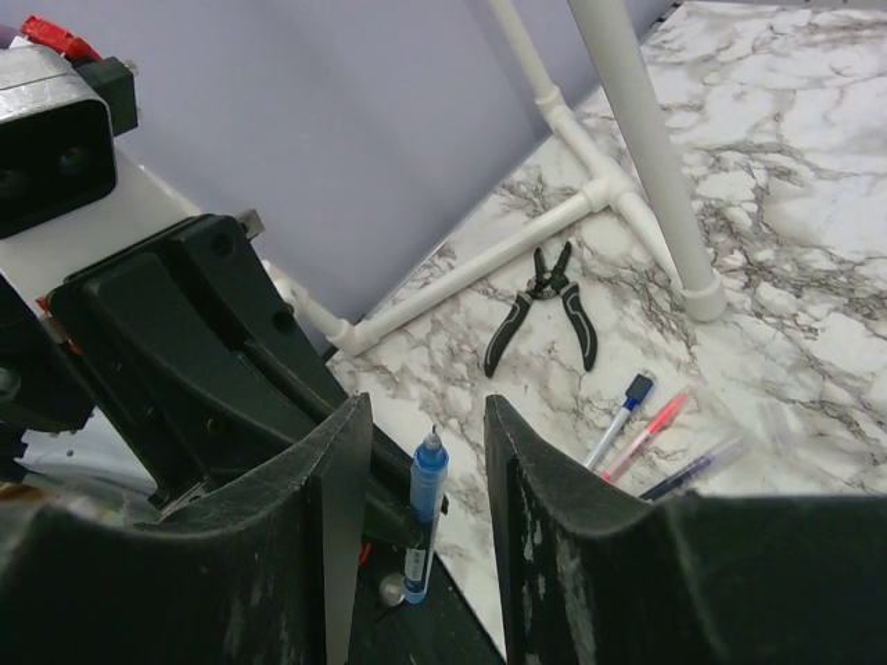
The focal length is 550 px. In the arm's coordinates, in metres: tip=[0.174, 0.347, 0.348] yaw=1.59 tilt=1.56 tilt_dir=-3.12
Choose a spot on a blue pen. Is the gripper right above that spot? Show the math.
Blue pen: pixel (430, 460)
Where the gripper would land: (683, 625)
Gap right in the picture ~ 0.000 m
Gap up in the picture ~ -0.015 m, after correcting for the viewing angle (in raw pixels, the point is above the landing spot)
Picture right, in the arm's axes = (cos(yaw), sin(yaw)) = (cos(1.59), sin(1.59)) = (-0.019, 1.000)
Picture up, in the arm's axes = (-sin(yaw), cos(yaw)) = (-1.000, -0.019)
Move = gap right * picture right + gap up * picture up = 0.000 * (-0.019, 1.000) + (-0.015) * (-1.000, -0.019) = (0.015, 0.000) m
Goal = tip + move = (0.174, 0.347) + (0.015, 0.000) = (0.189, 0.347) m
Length of the move = sqrt(0.015**2 + 0.000**2) = 0.015 m
Lined up (within 0.02 m)? 0.015 < 0.02, so yes
